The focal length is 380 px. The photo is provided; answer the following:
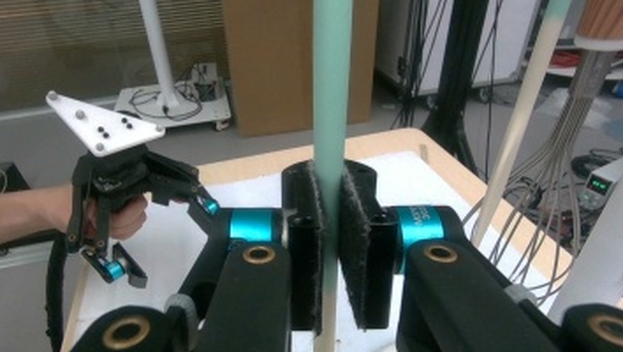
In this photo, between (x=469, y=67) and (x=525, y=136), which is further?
(x=525, y=136)

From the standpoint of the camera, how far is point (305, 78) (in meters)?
1.919

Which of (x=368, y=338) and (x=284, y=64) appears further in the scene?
(x=284, y=64)

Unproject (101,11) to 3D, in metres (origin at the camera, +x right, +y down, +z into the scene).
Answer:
(-1.249, -0.978, 2.186)

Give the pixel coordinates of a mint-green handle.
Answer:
[333,66]

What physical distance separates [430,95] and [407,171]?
68.38 inches

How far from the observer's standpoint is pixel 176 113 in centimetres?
207.9

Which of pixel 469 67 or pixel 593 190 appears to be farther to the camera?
pixel 593 190

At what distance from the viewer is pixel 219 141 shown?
6.465ft

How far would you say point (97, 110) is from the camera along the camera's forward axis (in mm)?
315

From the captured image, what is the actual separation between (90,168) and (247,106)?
1.636m

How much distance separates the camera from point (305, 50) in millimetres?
1841

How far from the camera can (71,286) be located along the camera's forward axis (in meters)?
1.213

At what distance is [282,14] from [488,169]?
1.166 m

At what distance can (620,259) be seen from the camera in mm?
153

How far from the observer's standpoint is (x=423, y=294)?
2.57 inches

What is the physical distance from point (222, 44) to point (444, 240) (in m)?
2.539

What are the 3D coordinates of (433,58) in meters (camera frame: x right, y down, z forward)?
(0.625, -0.602, 2.011)
